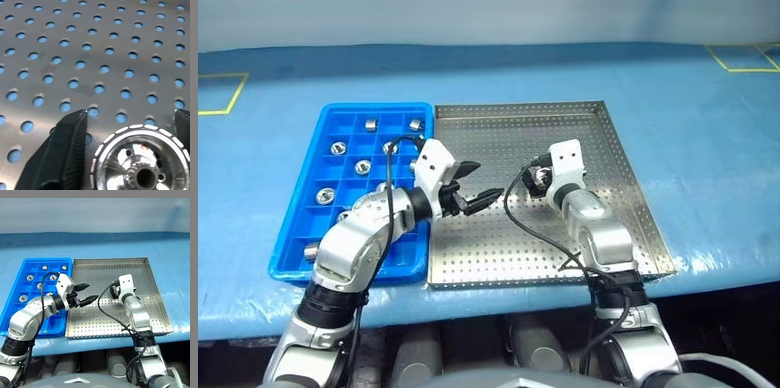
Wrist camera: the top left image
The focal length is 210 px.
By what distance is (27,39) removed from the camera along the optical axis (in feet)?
0.51

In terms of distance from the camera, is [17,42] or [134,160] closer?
[134,160]

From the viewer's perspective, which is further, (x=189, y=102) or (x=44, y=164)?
(x=189, y=102)

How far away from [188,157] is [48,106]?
79 millimetres

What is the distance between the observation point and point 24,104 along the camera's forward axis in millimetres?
126

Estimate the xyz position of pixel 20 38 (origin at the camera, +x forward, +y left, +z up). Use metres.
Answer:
(0.156, 0.054, 0.041)

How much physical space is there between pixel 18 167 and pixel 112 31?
11.2 centimetres

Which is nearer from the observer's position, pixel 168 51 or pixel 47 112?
pixel 47 112

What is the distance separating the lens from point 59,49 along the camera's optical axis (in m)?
0.15

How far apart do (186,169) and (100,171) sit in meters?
0.03

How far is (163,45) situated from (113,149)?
0.319 ft

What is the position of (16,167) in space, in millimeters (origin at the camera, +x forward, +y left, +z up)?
(106, 38, -35)

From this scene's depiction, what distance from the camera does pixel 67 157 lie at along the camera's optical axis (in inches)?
2.79

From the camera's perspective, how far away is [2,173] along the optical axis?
10.4 cm

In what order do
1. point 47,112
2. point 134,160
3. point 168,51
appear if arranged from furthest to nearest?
point 168,51 > point 47,112 > point 134,160

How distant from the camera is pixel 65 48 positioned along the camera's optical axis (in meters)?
0.15

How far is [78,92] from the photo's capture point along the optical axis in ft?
0.43

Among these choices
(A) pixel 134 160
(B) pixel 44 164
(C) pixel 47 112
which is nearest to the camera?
(B) pixel 44 164

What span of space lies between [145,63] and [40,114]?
7.6cm

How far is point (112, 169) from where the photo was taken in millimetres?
85

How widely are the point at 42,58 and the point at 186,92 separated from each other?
96 millimetres

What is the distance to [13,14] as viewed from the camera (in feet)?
0.56

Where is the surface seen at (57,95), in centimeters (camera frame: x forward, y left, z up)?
(13.0, 2.2, 0.0)
